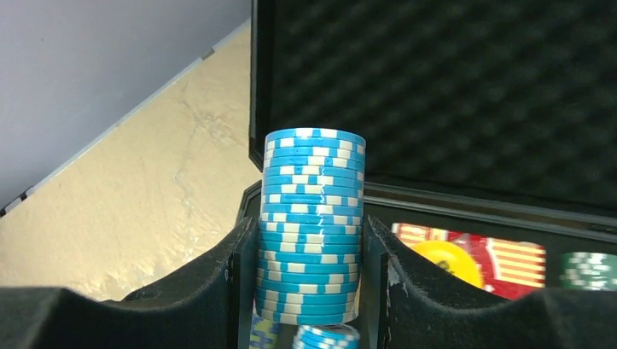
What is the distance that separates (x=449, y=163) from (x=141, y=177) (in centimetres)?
30.4

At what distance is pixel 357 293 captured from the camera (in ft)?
0.43

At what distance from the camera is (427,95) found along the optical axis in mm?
262

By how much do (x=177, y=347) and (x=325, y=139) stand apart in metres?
0.09

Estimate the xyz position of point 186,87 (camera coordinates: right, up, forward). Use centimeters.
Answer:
(-13.9, 9.9, 42.6)

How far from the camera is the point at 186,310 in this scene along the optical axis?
6.3 centimetres

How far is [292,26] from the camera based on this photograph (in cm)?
27.9

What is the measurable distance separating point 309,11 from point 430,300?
25.3 centimetres

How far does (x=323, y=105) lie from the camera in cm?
28.8

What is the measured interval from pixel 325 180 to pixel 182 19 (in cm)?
40.0

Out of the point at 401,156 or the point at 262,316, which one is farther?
the point at 401,156

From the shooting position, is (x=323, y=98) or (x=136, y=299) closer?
(x=136, y=299)

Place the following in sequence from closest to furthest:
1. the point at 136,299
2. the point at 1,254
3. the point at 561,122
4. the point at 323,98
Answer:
the point at 136,299, the point at 561,122, the point at 323,98, the point at 1,254

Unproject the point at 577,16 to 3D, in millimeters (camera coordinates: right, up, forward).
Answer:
(164, 96, 224)

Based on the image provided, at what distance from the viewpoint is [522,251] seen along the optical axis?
226mm

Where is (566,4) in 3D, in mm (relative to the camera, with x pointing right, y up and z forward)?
(157, 103, 224)

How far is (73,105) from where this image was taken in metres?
0.43

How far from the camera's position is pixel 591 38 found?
22.4 cm

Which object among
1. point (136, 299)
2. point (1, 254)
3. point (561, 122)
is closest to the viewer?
point (136, 299)

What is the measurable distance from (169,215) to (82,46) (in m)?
0.21

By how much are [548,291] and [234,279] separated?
7.8 cm

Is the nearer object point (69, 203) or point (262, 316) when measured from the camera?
point (262, 316)

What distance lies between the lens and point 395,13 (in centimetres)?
25.6
